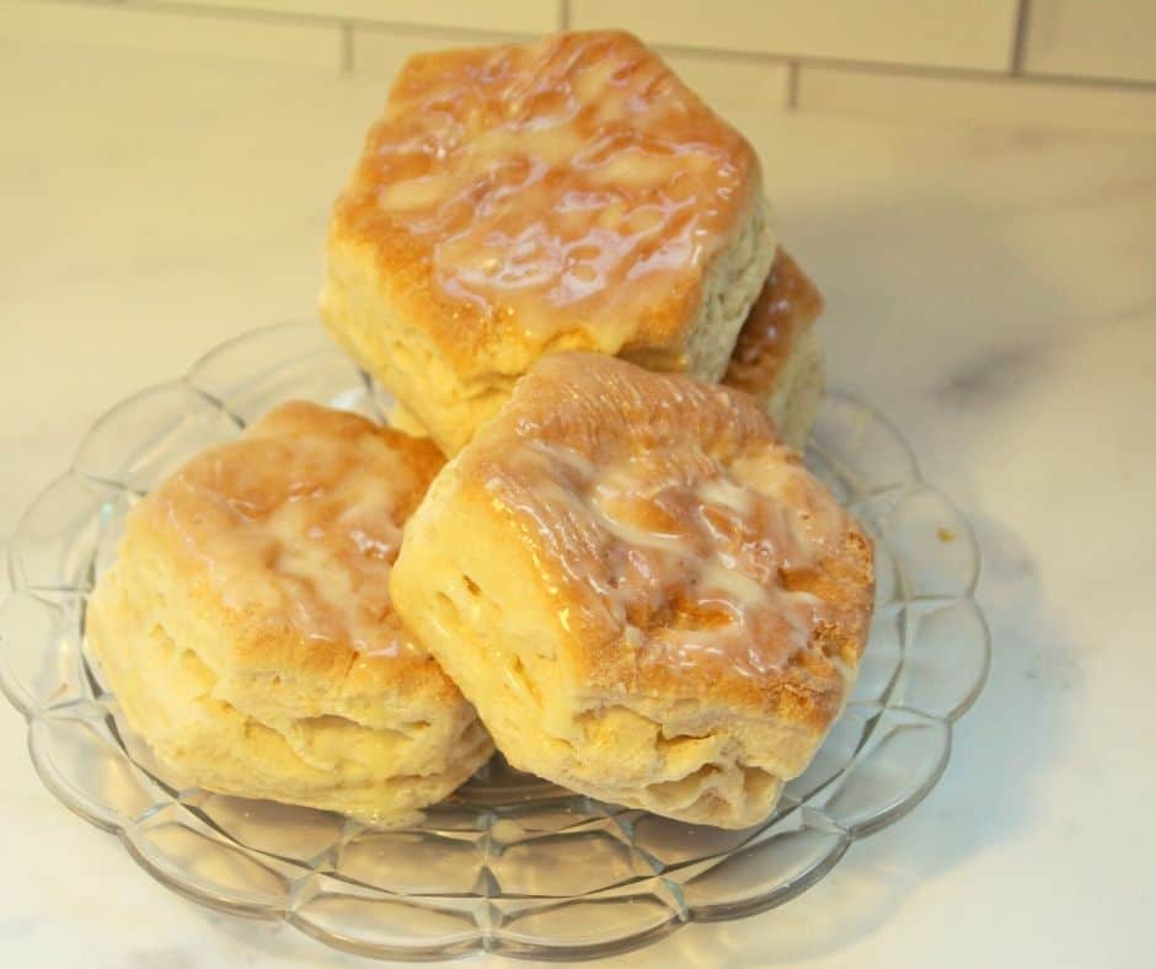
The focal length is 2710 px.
### Confirm or deny: the stack of biscuits is wider than 80 millimetres.
(A) Yes (B) No
A

### Determine whether the baked pastry seen at (x=638, y=589) is narrower than 50 millimetres.
(A) No (B) Yes
A

### Tell me the actual length of the hexagonal biscuit seen at (x=542, y=224).
(A) 29 millimetres (B) 81 millimetres (C) 48 millimetres
B

